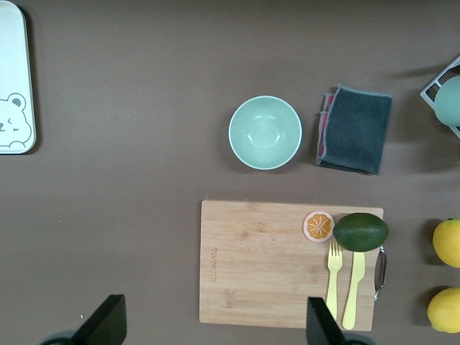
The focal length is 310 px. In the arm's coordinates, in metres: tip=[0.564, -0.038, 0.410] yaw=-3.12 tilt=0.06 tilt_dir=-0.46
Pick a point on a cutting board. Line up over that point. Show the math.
Cutting board: at (261, 268)
Going straight down, the gripper lands at: (242, 204)
Gap right in the picture ≈ 0.033 m
Gap up in the picture ≈ -0.120 m
Picture right, in the arm's axes = (cos(yaw), sin(yaw)) = (cos(-3.12), sin(-3.12)) = (-1.000, -0.022)
Picture up, in the arm's axes = (-sin(yaw), cos(yaw)) = (0.022, -1.000)
Move = gap right × picture right + gap up × picture up = 0.033 × (-1.000, -0.022) + (-0.120) × (0.022, -1.000) = (-0.036, 0.119) m
Target = tip + move = (0.564, -0.038) + (-0.036, 0.119) = (0.528, 0.081) m
Distance to move = √((-0.036)² + 0.119²) = 0.124 m
Lined up already (within 0.02 m)? 0.124 ≥ 0.02, so no
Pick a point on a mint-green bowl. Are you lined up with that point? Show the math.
Mint-green bowl: at (264, 127)
Going straight down, the gripper lands at: (242, 204)
Gap right in the picture ≈ 0.042 m
Gap up in the picture ≈ 0.138 m
Picture right, in the arm's axes = (cos(yaw), sin(yaw)) = (cos(-3.12), sin(-3.12)) = (-1.000, -0.022)
Picture up, in the arm's axes = (-sin(yaw), cos(yaw)) = (0.022, -1.000)
Move = gap right × picture right + gap up × picture up = 0.042 × (-1.000, -0.022) + 0.138 × (0.022, -1.000) = (-0.039, -0.139) m
Target = tip + move = (0.564, -0.038) + (-0.039, -0.139) = (0.525, -0.177) m
Distance to move = √((-0.039)² + (-0.139)²) = 0.144 m
Lined up (within 0.02 m)? 0.144 ≥ 0.02, so no
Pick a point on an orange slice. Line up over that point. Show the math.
Orange slice: at (319, 222)
Going straight down, the gripper lands at: (242, 204)
Gap right in the picture ≈ 0.138 m
Gap up in the picture ≈ -0.034 m
Picture right, in the arm's axes = (cos(yaw), sin(yaw)) = (cos(-3.12), sin(-3.12)) = (-1.000, -0.022)
Picture up, in the arm's axes = (-sin(yaw), cos(yaw)) = (0.022, -1.000)
Move = gap right × picture right + gap up × picture up = 0.138 × (-1.000, -0.022) + (-0.034) × (0.022, -1.000) = (-0.139, 0.031) m
Target = tip + move = (0.564, -0.038) + (-0.139, 0.031) = (0.425, -0.007) m
Distance to move = √((-0.139)² + 0.031²) = 0.142 m
Lined up already (within 0.02 m)? 0.142 ≥ 0.02, so no
